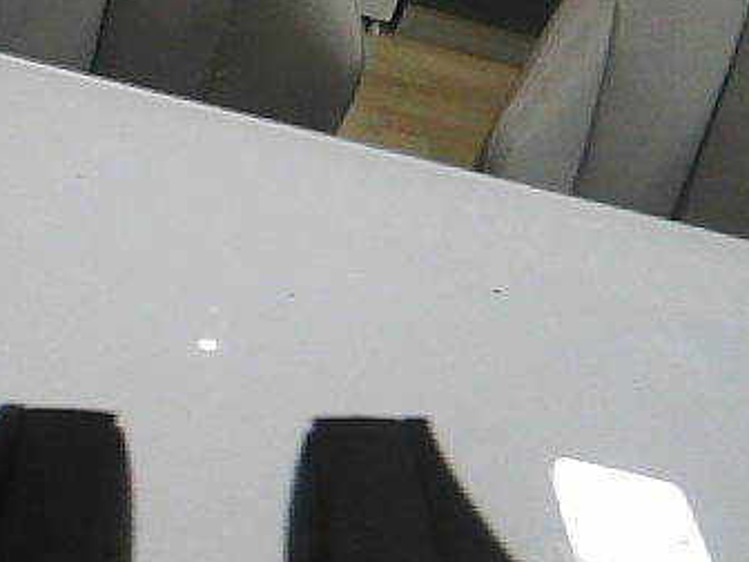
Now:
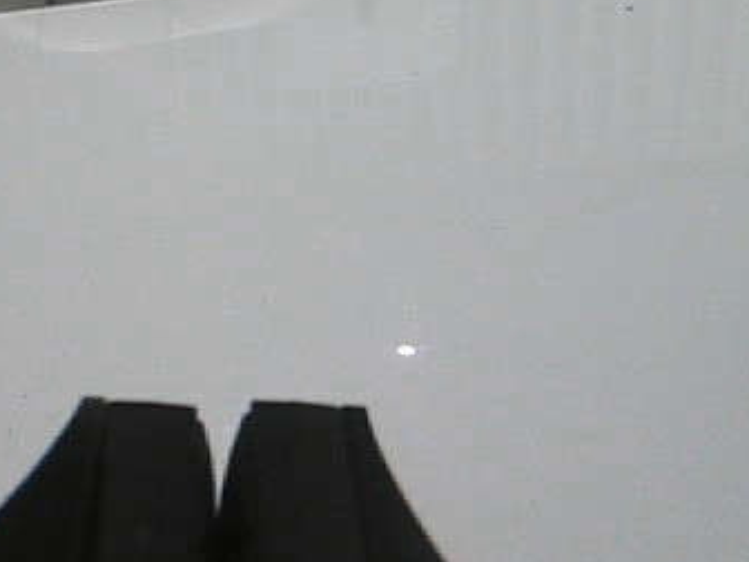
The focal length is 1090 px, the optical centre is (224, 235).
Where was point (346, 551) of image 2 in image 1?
on the gripper
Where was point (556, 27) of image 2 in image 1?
[430, 286]
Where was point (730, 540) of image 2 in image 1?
out of view
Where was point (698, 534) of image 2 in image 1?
out of view
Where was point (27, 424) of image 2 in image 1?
out of view
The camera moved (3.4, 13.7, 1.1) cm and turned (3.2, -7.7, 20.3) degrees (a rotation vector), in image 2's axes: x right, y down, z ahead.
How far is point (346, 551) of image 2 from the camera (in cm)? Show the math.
Same point in image 1: it moves with the camera, so can't triangulate
Depth ≈ 8.9 cm
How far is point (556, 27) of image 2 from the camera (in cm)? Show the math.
Same point in image 1: (430, 286)
Lens distortion: small
Without the rotation = (430, 286) rotated by (-3.2, 7.7, -20.3) degrees = (600, 245)
Parallax in y = 245 - 27 = 218 px
Pixels from centre = 245 - 235 = 10 px
Depth = (focal length * move down - pixels from centre * move ahead) / parallax = (1090 * 13.7 - 10 * 1.1) / 218 = (14933 - 11) / 218 = 14922 / 218 = 68.4 cm
